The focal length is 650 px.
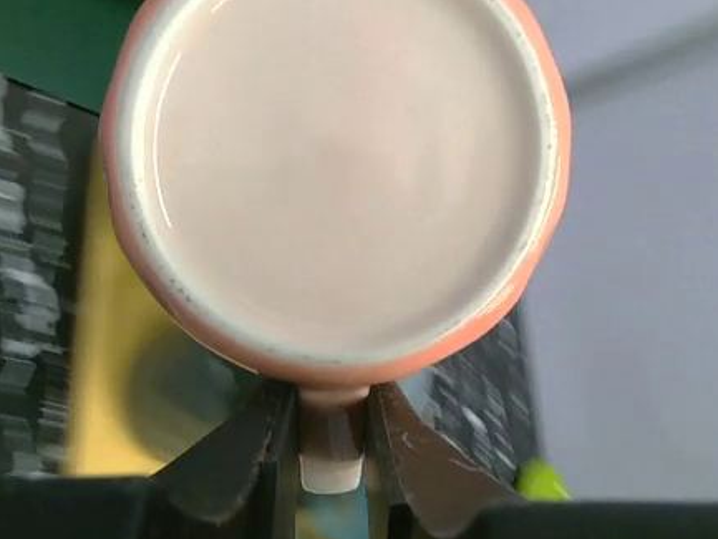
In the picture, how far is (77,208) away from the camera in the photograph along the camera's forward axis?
375 millimetres

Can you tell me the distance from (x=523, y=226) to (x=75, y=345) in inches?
12.21

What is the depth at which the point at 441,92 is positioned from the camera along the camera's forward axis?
0.351ft

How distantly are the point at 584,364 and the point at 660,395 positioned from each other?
0.102 metres

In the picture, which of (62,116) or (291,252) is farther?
(62,116)

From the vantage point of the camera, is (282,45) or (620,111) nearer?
(282,45)

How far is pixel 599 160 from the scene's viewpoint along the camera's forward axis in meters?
0.922

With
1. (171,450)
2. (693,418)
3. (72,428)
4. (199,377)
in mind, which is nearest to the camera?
(72,428)

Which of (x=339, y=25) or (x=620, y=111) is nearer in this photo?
(x=339, y=25)

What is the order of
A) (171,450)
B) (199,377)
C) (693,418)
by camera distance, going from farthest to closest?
(693,418) → (199,377) → (171,450)

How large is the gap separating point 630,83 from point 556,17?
0.171m

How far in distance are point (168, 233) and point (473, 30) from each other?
0.060 m

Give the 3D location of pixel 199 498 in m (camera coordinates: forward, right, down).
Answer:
(0.071, -0.018, 0.026)

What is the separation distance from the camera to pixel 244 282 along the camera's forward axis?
106 millimetres

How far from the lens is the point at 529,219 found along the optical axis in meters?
0.106

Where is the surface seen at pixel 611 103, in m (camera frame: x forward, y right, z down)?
(0.930, 0.357, -0.234)

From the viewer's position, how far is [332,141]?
10.6cm

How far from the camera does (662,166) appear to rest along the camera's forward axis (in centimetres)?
86.9

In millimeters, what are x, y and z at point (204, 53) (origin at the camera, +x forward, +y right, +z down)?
(107, -25, -35)

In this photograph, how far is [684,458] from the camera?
77.9cm

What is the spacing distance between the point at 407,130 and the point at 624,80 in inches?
36.50

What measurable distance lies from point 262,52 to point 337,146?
0.065 ft

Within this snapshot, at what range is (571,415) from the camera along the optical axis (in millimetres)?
868
